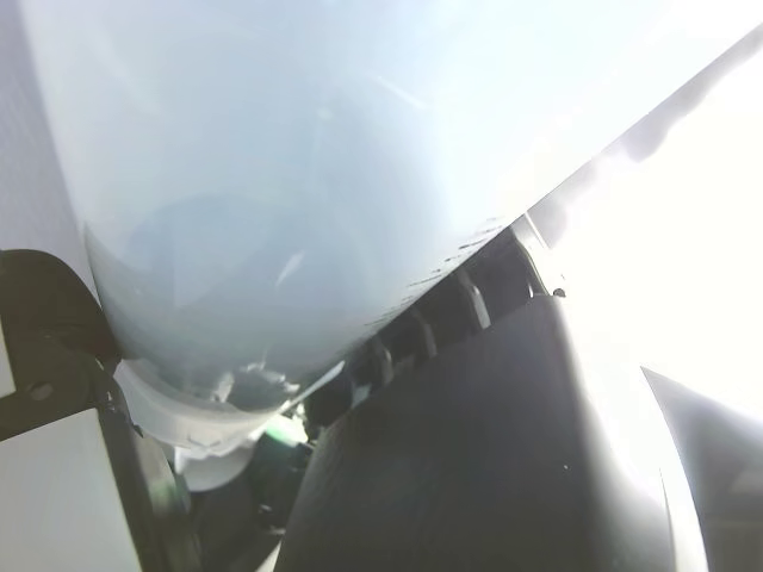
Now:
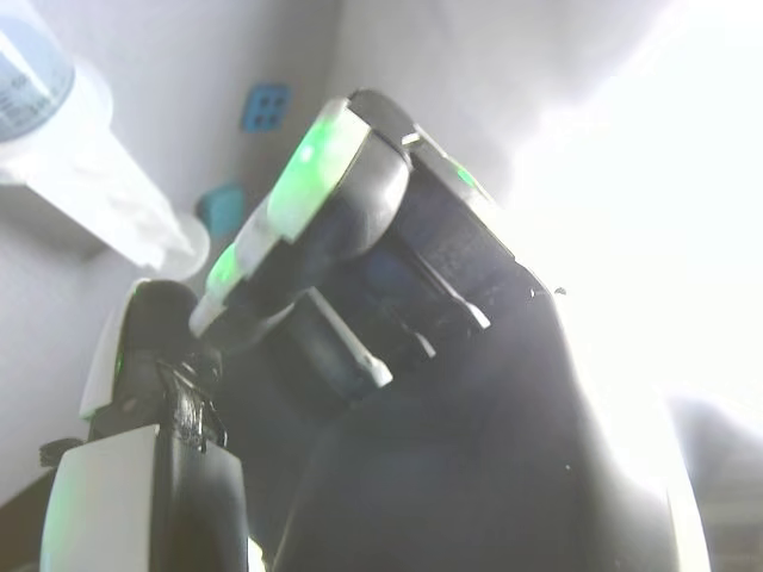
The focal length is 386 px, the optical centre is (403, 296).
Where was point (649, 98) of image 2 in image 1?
[712, 137]
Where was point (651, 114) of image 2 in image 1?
[713, 156]
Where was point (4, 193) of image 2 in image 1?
out of view
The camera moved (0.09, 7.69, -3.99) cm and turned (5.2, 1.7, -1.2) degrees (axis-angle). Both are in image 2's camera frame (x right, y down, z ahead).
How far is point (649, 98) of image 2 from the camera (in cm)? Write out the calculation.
Match in image 1: (712, 137)
Lens distortion: small
Without the rotation = (712, 137) rotated by (-5.2, -1.7, 1.2) degrees = (687, 186)
Disparity in y = 186 - 98 = 88 px
Pixels from centre = 186 - 296 = -110 px
Depth = (focal length * move down - pixels from centre * move ahead) / disparity = (386 * 7.69 - (-110) * (-3.99)) / 88 = (2968.34 - 438.9) / 88 = 2529.44 / 88 = 28.7 cm
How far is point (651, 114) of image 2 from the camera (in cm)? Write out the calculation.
Match in image 1: (713, 156)
Lens distortion: small
Without the rotation = (713, 156) rotated by (-5.2, -1.7, 1.2) degrees = (689, 203)
Disparity in y = 203 - 114 = 89 px
Pixels from centre = 203 - 296 = -93 px
Depth = (focal length * move down - pixels from centre * move ahead) / disparity = (386 * 7.69 - (-93) * (-3.99)) / 89 = (2968.34 - 371.07) / 89 = 2597.27 / 89 = 29.2 cm
